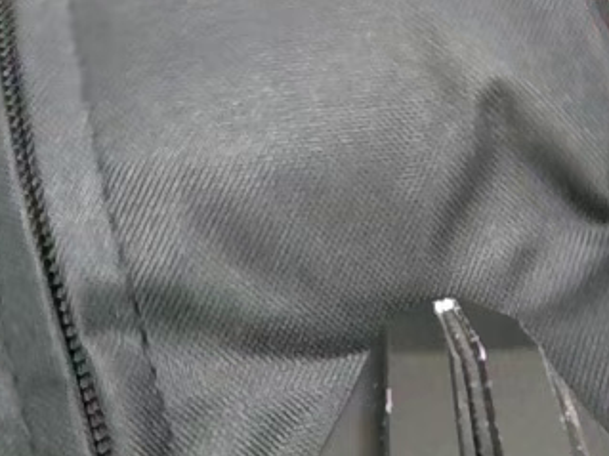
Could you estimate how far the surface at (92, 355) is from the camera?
9.0 cm
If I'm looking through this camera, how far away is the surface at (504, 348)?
7.8 cm
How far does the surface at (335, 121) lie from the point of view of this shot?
10.5 cm
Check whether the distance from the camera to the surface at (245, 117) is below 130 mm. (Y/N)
Y
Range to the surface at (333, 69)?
10.8 cm
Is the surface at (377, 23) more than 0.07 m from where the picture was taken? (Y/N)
Y
